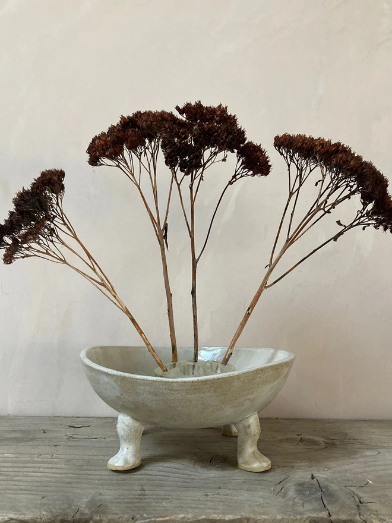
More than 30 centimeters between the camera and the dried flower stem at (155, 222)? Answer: Yes.
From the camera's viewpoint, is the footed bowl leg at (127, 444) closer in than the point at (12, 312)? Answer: Yes.
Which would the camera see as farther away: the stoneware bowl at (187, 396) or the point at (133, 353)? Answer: The point at (133, 353).
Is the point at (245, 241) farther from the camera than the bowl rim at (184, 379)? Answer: Yes.
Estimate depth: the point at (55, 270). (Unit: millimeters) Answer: Around 791 millimeters.
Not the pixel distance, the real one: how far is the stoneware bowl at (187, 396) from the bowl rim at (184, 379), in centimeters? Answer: Around 1.7 centimeters.
